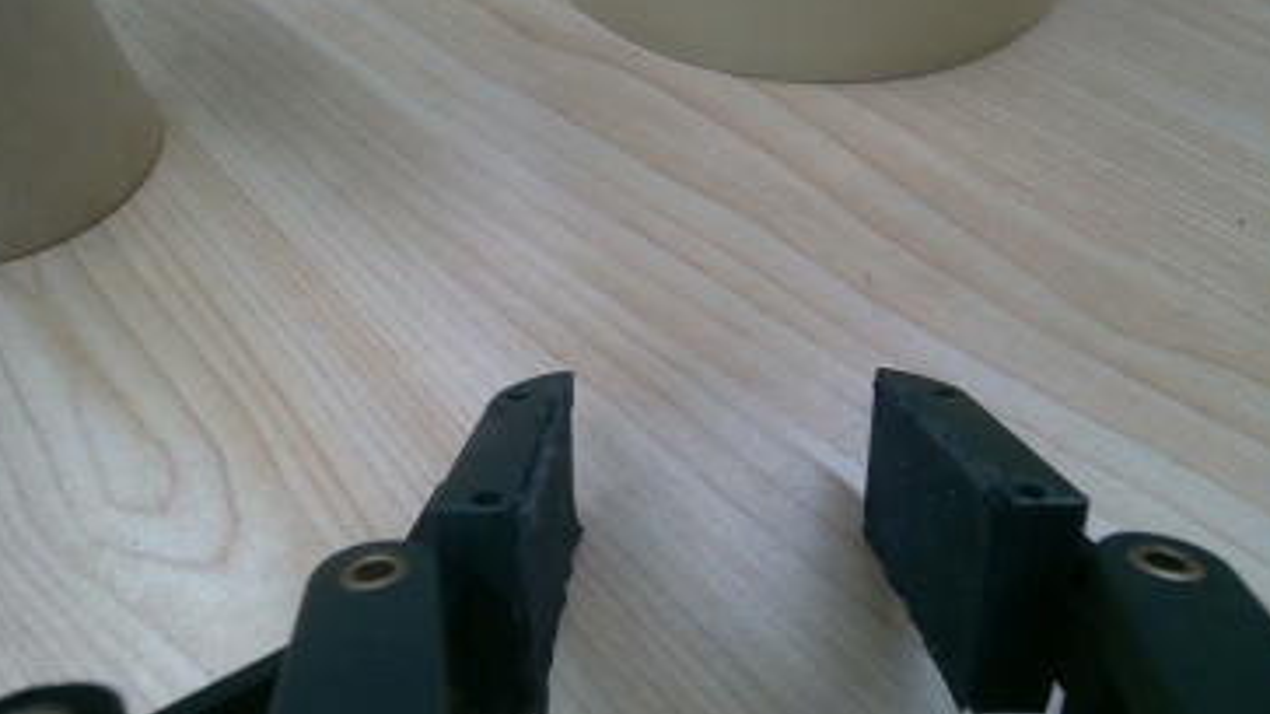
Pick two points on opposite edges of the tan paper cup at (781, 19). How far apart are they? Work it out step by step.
Physical size ~ 9.6 cm
Edges: (596, 19), (1037, 19)
Size in the image = 1037 - 596 = 441 px
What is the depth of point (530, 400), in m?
0.085
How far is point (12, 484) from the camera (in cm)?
11.2
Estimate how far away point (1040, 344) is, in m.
0.125
